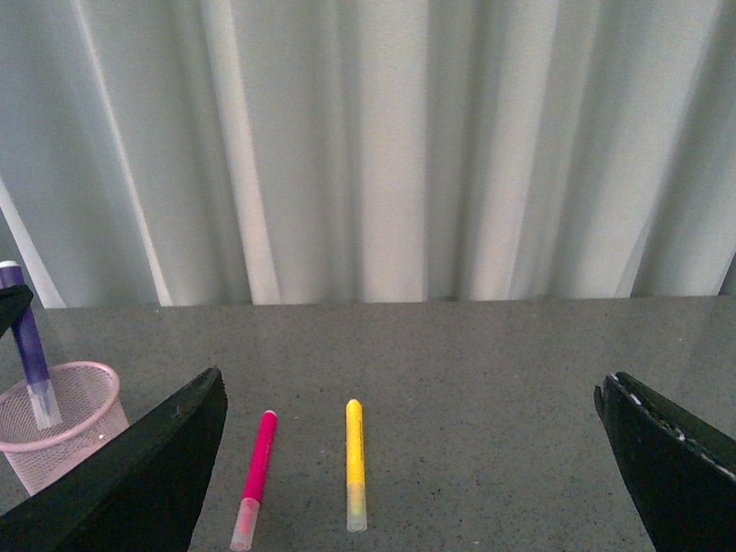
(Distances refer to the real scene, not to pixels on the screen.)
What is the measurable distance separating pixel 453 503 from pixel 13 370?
0.517m

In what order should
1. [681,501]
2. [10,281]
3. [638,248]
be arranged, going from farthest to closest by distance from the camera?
[638,248]
[10,281]
[681,501]

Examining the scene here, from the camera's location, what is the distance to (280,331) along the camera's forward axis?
1.948 ft

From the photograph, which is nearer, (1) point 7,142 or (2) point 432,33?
(2) point 432,33

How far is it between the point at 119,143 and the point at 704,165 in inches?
28.46

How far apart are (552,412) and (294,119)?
0.430m

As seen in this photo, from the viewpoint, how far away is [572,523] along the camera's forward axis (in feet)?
1.177

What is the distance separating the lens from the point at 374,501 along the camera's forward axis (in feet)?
1.239

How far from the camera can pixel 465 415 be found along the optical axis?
460mm

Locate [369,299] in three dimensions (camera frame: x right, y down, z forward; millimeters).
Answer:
(2, 26, 671)

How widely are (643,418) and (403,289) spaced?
1.858ft

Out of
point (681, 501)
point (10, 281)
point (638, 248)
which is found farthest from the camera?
point (638, 248)

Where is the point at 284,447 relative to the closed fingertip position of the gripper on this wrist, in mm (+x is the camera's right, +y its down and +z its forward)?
(-86, 134, 329)

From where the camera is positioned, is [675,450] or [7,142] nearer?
[675,450]

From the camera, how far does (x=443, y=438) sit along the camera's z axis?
1.430ft

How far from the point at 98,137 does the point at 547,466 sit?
64.2 cm

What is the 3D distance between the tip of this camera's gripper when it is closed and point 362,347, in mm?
466

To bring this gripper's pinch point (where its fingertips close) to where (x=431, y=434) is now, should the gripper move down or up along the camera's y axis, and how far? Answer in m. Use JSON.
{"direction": "down", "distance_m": 0.124}

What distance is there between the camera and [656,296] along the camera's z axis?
0.656m

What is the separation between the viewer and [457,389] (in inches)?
19.45

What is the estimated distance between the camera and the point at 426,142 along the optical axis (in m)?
0.537

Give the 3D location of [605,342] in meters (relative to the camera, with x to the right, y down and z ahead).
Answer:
(0.295, 0.075, 0.567)

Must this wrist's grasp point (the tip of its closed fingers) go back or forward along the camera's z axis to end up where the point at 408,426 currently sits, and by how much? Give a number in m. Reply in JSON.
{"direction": "forward", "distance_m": 0.349}

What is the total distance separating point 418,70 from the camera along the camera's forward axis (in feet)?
1.630

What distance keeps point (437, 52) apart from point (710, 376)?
0.476 m

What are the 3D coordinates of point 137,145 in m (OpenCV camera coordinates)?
(-0.268, -0.158, 0.527)

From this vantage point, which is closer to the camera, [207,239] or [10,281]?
[10,281]
